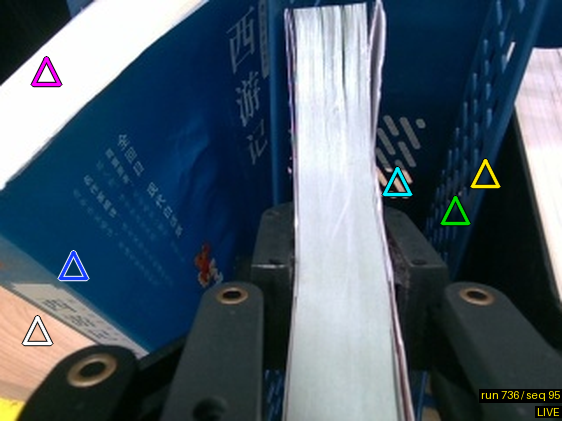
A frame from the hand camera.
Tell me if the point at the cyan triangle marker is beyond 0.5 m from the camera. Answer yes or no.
no

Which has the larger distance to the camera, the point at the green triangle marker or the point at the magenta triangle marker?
the point at the green triangle marker

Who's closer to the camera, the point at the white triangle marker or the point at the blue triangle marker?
the point at the blue triangle marker

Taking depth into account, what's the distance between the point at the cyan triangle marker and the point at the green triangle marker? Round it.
0.12 m

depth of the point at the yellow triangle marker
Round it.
0.14 m

